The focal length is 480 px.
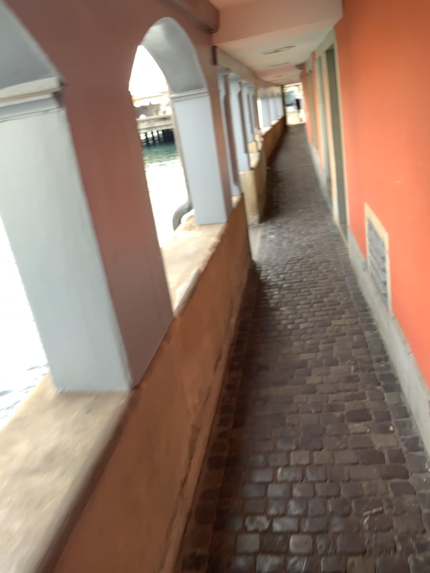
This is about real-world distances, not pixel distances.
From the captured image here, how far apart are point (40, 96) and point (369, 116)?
6.70ft

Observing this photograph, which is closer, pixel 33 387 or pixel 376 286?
pixel 33 387

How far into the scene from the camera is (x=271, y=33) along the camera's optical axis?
3.59 m

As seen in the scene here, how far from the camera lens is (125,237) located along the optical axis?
1.62 meters

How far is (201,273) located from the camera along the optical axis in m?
2.74

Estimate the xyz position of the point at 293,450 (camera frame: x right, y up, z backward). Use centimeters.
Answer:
(37, -78, -222)

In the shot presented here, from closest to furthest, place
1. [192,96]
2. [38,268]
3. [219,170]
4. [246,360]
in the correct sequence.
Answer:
[38,268] < [246,360] < [192,96] < [219,170]

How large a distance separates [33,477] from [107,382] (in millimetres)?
411

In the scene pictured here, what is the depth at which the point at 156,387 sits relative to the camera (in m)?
1.78

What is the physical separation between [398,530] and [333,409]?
759 mm

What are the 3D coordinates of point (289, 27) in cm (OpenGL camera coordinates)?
(55, 185, -352)

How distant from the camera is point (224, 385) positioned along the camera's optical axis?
9.39ft

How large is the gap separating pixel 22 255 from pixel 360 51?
218cm

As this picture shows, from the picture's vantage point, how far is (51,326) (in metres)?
1.57

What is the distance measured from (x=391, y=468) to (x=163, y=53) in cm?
252

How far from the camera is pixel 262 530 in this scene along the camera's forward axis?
1831 millimetres

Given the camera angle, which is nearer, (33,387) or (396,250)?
(33,387)

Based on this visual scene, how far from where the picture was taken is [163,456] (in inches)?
69.2

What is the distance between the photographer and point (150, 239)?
6.25 ft

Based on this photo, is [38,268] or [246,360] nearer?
[38,268]

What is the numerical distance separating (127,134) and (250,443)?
1.53 meters

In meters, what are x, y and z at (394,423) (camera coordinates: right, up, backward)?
(0.85, -0.68, -2.28)

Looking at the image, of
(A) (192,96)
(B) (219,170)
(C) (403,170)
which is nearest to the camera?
(C) (403,170)
